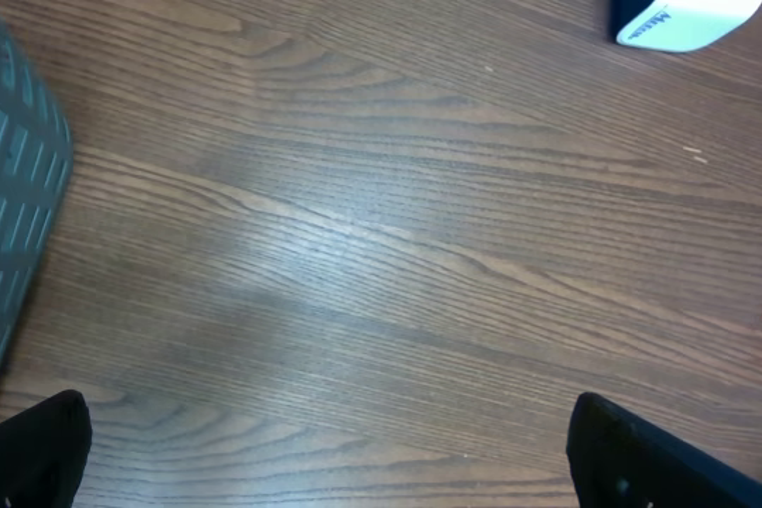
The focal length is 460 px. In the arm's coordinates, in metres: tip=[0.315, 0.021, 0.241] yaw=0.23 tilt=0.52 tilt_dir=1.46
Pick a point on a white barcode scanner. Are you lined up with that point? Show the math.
White barcode scanner: pixel (668, 26)
Going straight down, the gripper lands at: (258, 310)
Offset right in the image ~ 0.323 m
Offset up in the image ~ 0.231 m
Image right, in the arm's axes = (cos(yaw), sin(yaw)) = (cos(0.23), sin(0.23)) = (0.974, 0.228)
Image up, in the arm's axes = (-sin(yaw), cos(yaw)) = (-0.228, 0.974)
Move = offset right * image right + offset up * image up = 0.323 * (0.974, 0.228) + 0.231 * (-0.228, 0.974) = (0.262, 0.299) m
Goal = tip + move = (0.315, 0.021) + (0.262, 0.299) = (0.577, 0.320) m
Distance to move = sqrt(0.262**2 + 0.299**2) = 0.398 m
Lined up (within 0.02 m)? 0.398 >= 0.02, so no
